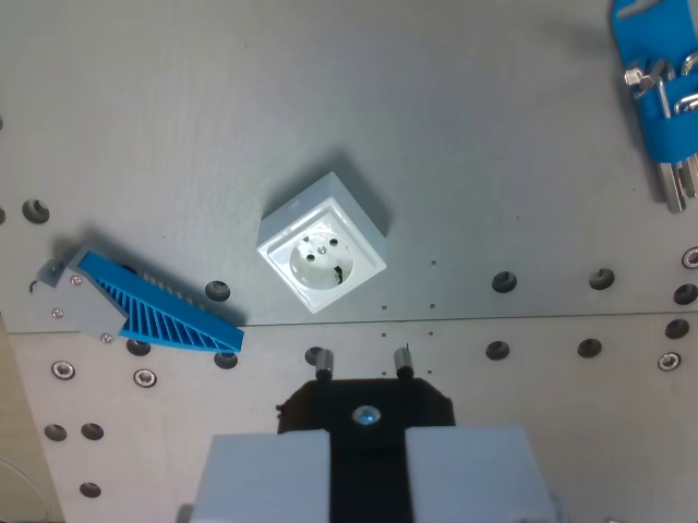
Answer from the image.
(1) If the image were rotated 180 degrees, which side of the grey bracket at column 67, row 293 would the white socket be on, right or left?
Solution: Left.
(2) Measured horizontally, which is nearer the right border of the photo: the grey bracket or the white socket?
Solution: The white socket.
